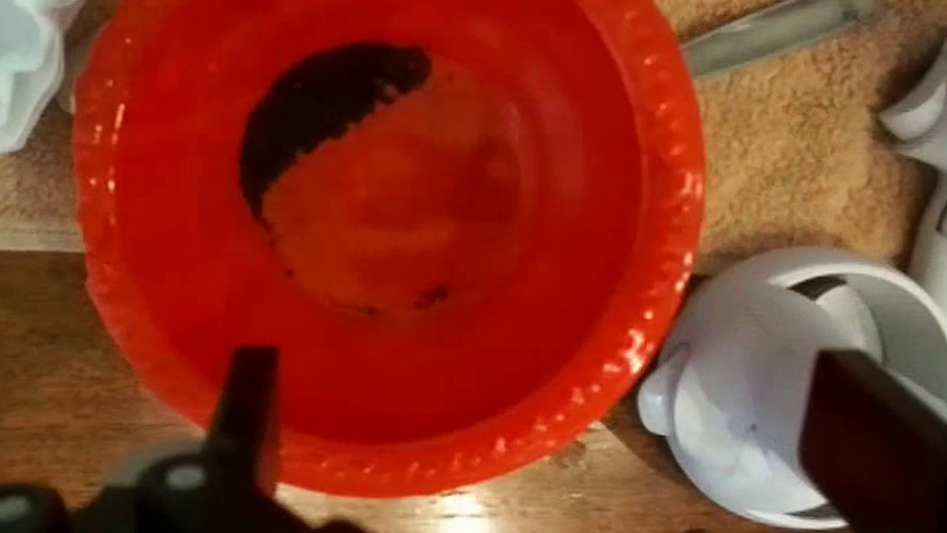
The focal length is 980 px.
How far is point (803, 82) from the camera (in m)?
0.33
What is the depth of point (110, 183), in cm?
23.6
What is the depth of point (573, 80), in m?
0.24
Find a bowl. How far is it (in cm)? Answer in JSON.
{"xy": [388, 353], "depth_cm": 26.7}
